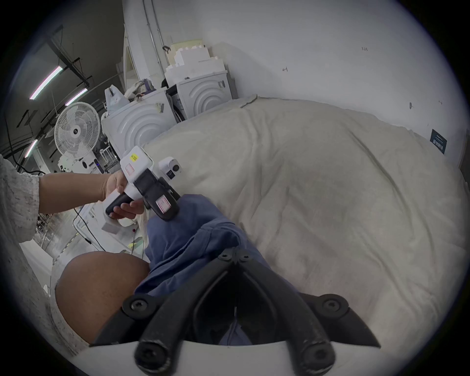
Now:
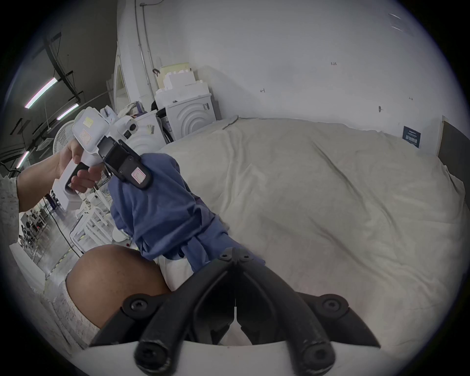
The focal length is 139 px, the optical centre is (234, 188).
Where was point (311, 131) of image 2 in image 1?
[343, 117]
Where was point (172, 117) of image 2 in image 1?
[184, 94]
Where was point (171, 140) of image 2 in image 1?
[182, 119]
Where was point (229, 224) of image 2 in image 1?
[255, 236]
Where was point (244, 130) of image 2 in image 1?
[265, 109]
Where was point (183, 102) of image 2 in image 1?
[196, 79]
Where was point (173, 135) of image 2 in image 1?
[184, 113]
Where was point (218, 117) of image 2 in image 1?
[235, 96]
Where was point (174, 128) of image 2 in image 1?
[186, 106]
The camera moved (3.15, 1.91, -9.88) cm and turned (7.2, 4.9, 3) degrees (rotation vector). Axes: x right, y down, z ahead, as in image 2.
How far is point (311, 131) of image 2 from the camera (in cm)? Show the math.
Same point in image 1: (343, 117)
Lens distortion: too large to triangulate
Estimated depth ≈ 63.6 cm
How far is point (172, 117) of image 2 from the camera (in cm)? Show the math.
Same point in image 1: (184, 94)
Lens distortion: too large to triangulate
Estimated depth ≈ 110.0 cm
